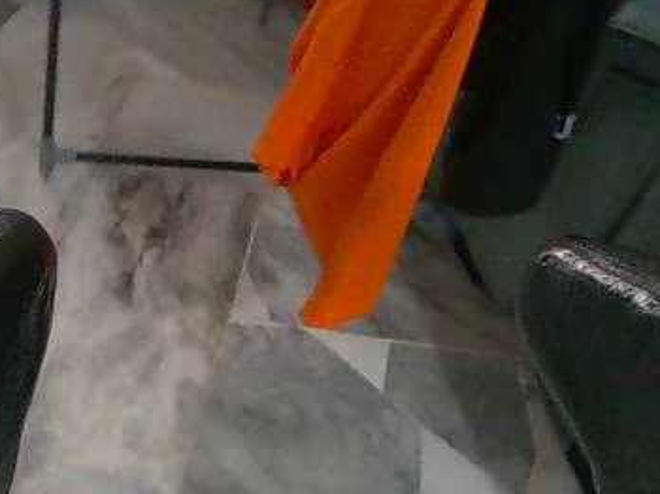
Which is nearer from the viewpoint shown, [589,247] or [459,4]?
[589,247]

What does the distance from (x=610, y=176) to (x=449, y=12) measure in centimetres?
44.6

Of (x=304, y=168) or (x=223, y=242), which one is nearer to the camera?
(x=304, y=168)

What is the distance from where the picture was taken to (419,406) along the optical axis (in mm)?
1074

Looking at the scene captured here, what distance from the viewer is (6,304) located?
0.08 m

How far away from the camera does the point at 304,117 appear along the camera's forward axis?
0.78 meters

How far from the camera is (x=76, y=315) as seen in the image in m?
0.99

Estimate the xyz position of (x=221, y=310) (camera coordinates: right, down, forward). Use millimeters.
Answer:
(-154, 89, 1077)

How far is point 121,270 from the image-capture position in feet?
3.51

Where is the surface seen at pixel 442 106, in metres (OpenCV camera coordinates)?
(0.096, -0.122, 0.674)

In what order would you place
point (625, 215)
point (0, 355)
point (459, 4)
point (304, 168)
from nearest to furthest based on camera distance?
point (0, 355), point (459, 4), point (304, 168), point (625, 215)

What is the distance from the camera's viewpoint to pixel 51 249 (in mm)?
94

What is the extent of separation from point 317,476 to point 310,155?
402 mm

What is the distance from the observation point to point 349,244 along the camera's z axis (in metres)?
0.77

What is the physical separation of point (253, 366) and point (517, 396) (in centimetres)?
39.1

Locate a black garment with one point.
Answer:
[545, 17]

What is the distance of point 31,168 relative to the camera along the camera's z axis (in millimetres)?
1154

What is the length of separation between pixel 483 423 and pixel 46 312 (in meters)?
1.05
